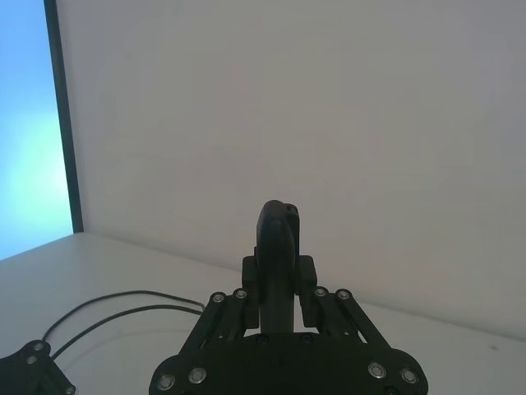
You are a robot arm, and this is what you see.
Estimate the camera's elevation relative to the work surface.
0.324m

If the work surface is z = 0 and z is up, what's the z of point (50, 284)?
0.000m

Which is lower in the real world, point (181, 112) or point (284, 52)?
Point (181, 112)

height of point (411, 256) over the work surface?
0.096m

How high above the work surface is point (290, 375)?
0.256m

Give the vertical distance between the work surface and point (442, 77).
0.366m

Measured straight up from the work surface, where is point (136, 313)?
0.000m

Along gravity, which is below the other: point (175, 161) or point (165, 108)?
Point (175, 161)

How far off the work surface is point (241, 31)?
0.431m

